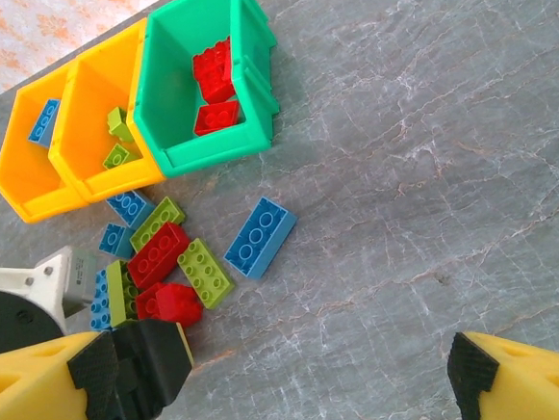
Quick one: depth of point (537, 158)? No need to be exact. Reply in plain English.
The image puts point (537, 158) at a depth of 26 cm.

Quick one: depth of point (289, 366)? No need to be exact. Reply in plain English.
The image puts point (289, 366) at a depth of 29 cm.

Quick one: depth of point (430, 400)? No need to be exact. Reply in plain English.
The image puts point (430, 400) at a depth of 24 cm.

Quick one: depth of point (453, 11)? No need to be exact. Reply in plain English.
The image puts point (453, 11) at a depth of 32 cm.

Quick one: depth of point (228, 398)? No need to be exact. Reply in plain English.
The image puts point (228, 398) at a depth of 31 cm.

